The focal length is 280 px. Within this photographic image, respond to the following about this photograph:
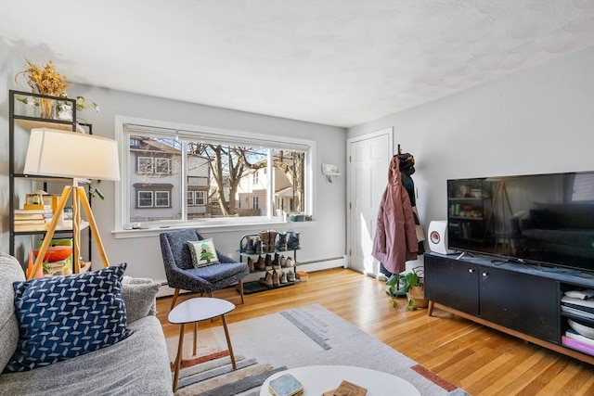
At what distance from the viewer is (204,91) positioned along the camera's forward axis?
2986 mm

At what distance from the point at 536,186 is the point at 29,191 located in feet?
13.6

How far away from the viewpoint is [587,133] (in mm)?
2123

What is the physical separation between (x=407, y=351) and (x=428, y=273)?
90 centimetres

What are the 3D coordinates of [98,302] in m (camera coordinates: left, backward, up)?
(1.02, -1.42, -0.54)

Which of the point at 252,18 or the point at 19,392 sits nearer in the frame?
the point at 19,392

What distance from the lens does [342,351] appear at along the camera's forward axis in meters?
2.05

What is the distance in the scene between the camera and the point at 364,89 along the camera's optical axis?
2.92 metres

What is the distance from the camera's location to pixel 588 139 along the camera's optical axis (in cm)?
212

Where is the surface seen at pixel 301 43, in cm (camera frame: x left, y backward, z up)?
(-3, -204, 114)

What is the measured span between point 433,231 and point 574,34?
5.96 feet

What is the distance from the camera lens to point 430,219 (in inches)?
128

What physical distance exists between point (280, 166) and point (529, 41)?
293 centimetres

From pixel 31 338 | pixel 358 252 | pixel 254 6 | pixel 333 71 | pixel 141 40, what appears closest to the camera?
pixel 31 338

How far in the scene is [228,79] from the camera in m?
2.68

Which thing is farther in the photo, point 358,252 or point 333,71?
point 358,252

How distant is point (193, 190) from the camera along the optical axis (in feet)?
11.4

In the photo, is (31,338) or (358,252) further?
(358,252)

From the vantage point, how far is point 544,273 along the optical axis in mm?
2016

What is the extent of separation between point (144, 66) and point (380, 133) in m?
2.92

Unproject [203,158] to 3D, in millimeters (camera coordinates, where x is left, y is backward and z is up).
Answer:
(1197, -3547, 512)

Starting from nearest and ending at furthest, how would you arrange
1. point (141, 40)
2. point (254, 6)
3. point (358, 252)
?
point (254, 6) < point (141, 40) < point (358, 252)

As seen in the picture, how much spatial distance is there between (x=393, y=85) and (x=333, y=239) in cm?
248
